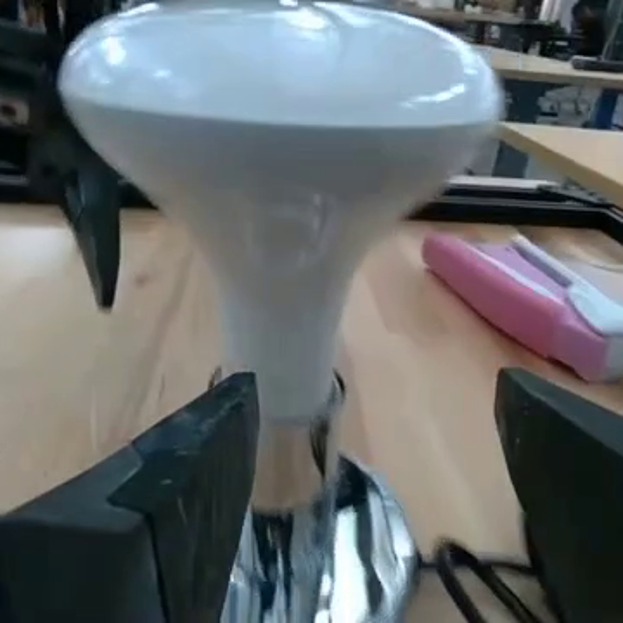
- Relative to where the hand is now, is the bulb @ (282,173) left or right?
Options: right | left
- left
